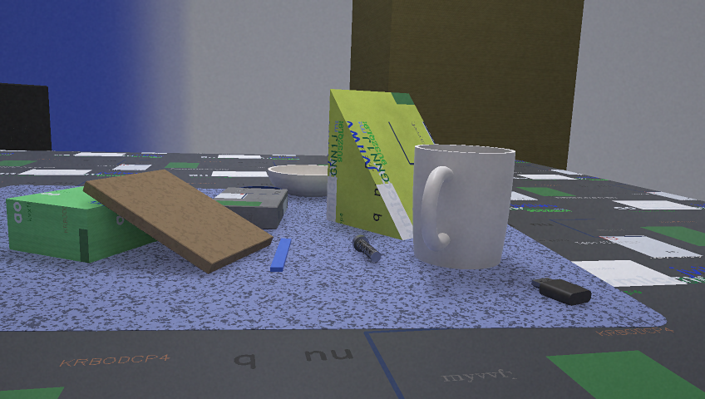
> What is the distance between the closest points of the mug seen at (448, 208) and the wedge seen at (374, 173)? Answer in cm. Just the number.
2.6
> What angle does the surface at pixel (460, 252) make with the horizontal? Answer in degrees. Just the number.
85
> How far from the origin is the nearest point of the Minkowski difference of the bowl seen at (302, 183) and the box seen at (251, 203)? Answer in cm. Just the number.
5.2
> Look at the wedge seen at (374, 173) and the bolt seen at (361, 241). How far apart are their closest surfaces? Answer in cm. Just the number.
4.7
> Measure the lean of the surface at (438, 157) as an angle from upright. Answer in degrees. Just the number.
0
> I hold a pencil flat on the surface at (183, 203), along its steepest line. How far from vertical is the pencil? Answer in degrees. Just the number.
66
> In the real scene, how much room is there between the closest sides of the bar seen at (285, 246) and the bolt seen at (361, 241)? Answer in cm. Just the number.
4.8
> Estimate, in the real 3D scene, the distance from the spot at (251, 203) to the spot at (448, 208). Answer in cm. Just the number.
19.3
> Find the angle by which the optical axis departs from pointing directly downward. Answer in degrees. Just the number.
80
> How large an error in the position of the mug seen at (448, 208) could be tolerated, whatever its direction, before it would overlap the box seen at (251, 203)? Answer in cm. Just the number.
12.6
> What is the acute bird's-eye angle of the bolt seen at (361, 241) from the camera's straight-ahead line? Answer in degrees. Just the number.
16
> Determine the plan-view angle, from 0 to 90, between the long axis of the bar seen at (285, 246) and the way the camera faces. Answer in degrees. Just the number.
2
